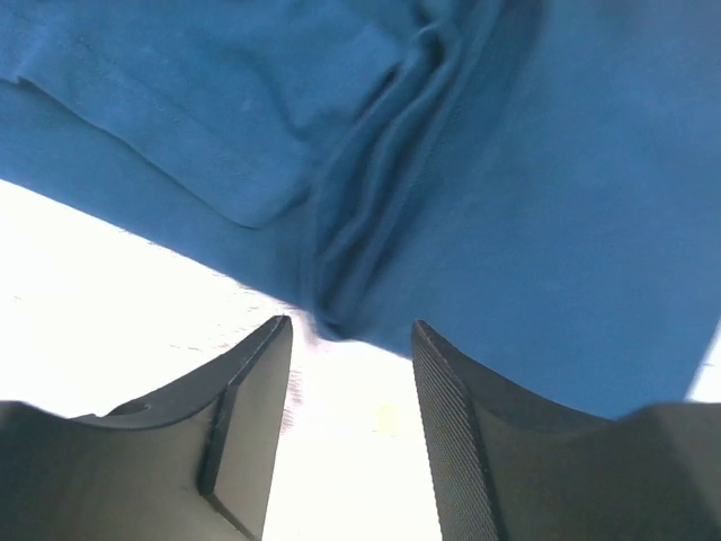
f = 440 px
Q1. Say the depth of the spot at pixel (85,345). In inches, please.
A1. That's 7.5 in.

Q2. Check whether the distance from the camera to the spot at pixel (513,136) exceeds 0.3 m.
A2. No

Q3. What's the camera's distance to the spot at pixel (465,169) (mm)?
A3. About 195 mm from the camera.

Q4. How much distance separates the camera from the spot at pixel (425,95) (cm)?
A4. 17.9 cm from the camera.

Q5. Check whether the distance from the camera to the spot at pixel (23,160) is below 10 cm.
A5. No

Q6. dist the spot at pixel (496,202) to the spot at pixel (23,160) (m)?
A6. 0.201 m or so.

